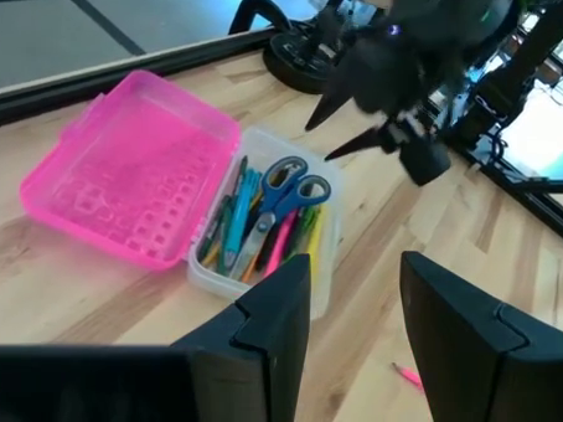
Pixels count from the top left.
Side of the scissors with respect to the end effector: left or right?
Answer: left
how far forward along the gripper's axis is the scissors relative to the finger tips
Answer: 0.344 m
